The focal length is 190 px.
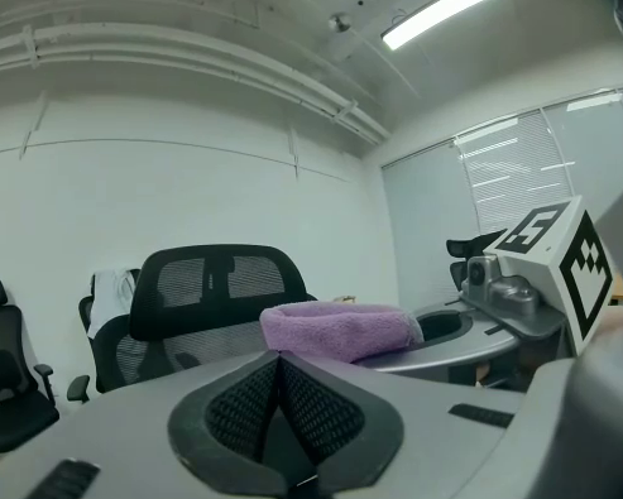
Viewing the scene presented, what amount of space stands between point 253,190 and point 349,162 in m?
1.630

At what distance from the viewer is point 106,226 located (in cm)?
79.7

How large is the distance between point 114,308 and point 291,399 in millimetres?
1234

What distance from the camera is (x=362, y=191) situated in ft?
8.646

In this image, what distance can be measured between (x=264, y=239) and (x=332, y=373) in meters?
1.543

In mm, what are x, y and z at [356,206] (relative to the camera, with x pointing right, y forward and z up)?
(596, 2479, 556)

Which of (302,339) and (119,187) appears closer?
(302,339)

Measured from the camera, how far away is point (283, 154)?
1850 millimetres

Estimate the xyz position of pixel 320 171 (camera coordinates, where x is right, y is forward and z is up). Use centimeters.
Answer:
(11.8, 215.8, 90.8)

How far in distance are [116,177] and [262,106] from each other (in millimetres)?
1627

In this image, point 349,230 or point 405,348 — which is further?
point 349,230

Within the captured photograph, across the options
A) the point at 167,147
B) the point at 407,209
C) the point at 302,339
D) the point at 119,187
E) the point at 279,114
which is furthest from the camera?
the point at 407,209

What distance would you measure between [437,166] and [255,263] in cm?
257.7

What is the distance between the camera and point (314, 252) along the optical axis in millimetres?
1887

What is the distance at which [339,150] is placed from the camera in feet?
8.216

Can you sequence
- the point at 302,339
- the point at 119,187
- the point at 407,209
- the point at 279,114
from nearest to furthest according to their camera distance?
the point at 302,339 < the point at 119,187 < the point at 279,114 < the point at 407,209

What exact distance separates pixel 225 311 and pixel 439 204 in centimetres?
254.3

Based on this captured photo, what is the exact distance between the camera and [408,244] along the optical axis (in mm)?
2410

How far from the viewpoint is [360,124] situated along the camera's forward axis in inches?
85.80

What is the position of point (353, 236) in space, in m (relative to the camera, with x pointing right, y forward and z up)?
(0.501, 2.310, 0.152)

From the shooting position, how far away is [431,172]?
2.142 metres

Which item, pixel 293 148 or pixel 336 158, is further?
pixel 336 158

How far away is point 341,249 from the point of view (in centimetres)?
214.8
